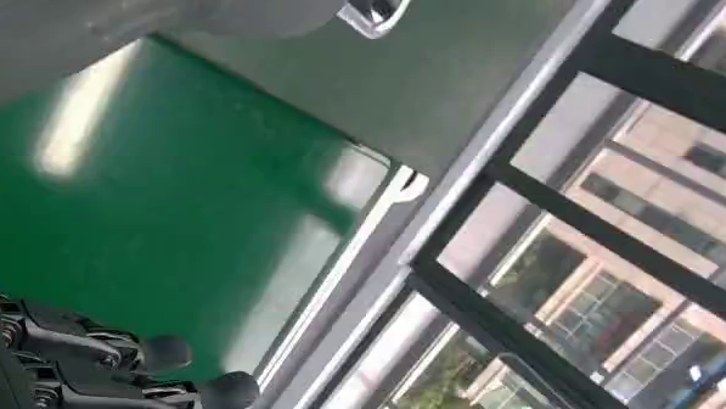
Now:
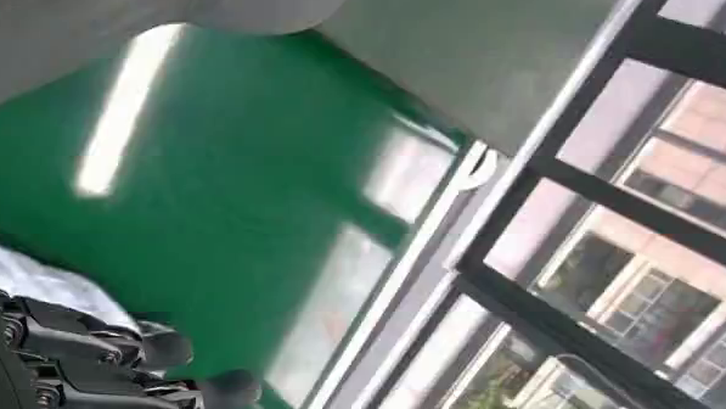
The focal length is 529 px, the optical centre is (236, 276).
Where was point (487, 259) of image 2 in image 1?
[439, 258]
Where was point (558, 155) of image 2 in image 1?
[512, 161]
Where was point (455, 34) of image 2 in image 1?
[368, 70]
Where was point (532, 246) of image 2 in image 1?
[485, 246]
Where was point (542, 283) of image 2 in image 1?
[495, 281]
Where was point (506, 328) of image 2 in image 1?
[456, 325]
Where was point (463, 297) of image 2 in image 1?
[415, 293]
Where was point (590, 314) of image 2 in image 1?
[541, 312]
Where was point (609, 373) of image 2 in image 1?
[546, 374]
